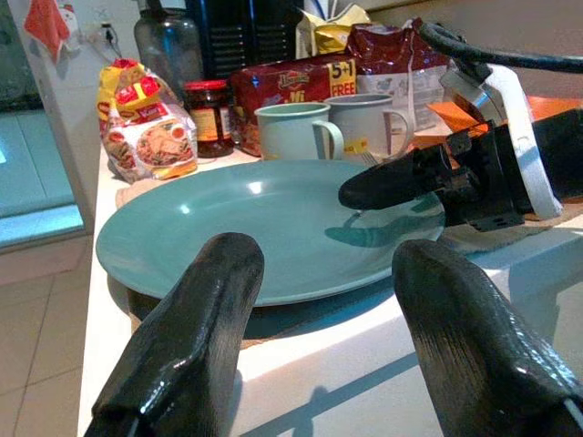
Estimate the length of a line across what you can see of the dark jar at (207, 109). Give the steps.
Physical size ≈ 10.4 cm
Opposite edges: (205, 81), (212, 156)
Size in the image = √((212 − 205)² + (156 − 81)²) = 75 px
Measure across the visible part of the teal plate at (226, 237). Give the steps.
Physical size ≈ 20.9 cm
Opposite edges: (96, 249), (444, 217)
Size in the image = √((444 − 96)² + (249 − 217)²) = 349 px
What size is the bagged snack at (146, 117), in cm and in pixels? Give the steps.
Physical size ≈ 13.6 cm
Opposite edges: (139, 64), (154, 178)
Size in the image = √((154 − 139)² + (178 − 64)²) = 115 px
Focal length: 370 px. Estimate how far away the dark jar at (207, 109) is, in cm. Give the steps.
Depth = focal length × physical size ÷ size in the image = 370 × 10.4 ÷ 75 = 51.3 cm
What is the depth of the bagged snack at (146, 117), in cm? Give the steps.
Depth = focal length × physical size ÷ size in the image = 370 × 13.6 ÷ 115 = 43.8 cm
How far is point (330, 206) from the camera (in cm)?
30.8
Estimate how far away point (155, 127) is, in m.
0.445
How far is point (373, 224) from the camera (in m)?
0.268
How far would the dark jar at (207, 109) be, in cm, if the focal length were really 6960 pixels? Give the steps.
Depth = focal length × physical size ÷ size in the image = 6960 × 10.4 ÷ 75 = 965.1 cm
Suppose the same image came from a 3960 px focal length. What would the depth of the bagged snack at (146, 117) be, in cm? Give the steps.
Depth = focal length × physical size ÷ size in the image = 3960 × 13.6 ÷ 115 = 468.3 cm
